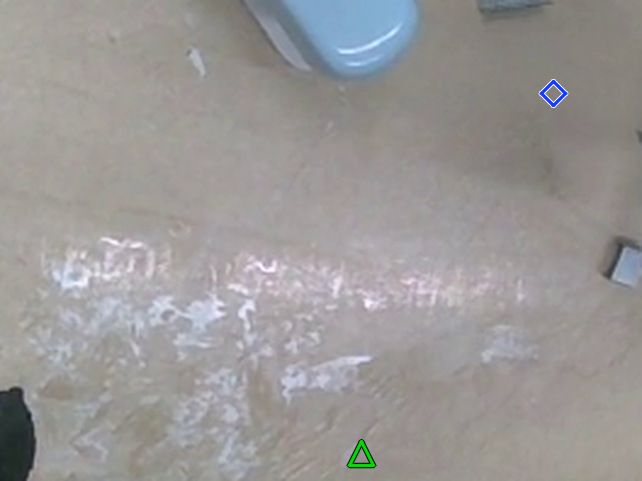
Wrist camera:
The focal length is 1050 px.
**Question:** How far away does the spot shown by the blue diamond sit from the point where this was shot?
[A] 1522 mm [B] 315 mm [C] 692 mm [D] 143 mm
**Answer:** B

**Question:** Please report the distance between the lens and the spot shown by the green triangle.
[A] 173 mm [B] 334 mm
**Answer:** B

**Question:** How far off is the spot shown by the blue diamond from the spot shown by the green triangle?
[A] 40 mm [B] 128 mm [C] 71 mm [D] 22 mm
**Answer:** B

